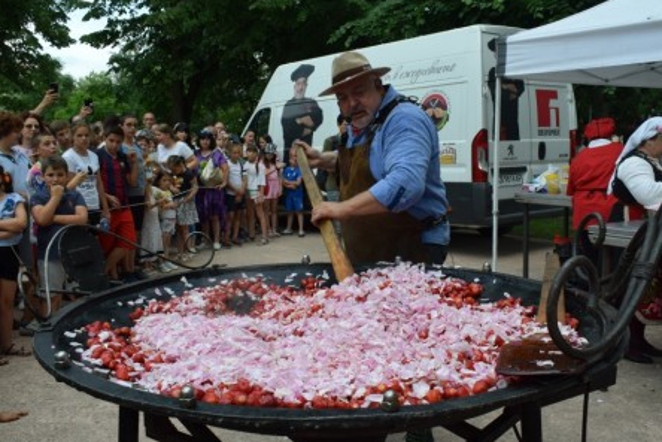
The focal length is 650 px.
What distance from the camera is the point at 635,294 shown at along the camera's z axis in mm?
1492

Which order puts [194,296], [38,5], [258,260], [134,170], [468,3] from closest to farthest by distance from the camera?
[194,296], [134,170], [258,260], [468,3], [38,5]

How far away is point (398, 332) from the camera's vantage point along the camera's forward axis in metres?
1.98

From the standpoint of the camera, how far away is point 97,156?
669 centimetres

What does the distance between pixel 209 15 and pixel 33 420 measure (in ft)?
42.9

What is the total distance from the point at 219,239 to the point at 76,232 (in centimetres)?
640

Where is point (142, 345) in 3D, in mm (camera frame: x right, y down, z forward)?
(-566, 374, 1966)

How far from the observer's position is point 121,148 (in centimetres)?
711

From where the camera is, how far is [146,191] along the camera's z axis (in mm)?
7612

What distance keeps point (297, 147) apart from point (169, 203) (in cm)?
545

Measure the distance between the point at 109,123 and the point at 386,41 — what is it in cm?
674

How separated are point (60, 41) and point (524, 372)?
67.5 ft

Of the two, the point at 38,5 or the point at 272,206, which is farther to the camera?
the point at 38,5

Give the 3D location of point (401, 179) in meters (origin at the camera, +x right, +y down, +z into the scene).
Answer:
(0.27, -0.16, 2.44)

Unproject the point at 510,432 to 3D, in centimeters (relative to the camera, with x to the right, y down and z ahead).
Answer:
(99, 117, 356)

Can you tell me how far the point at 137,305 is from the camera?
2.41 m

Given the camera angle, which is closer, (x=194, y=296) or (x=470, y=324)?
(x=470, y=324)

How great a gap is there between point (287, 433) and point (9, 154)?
479cm

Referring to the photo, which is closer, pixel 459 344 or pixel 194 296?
pixel 459 344

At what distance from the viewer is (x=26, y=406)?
3.98 meters

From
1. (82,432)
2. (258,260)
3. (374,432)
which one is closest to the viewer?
(374,432)

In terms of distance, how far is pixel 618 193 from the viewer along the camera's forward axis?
4386mm

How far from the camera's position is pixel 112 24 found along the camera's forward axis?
18916 mm
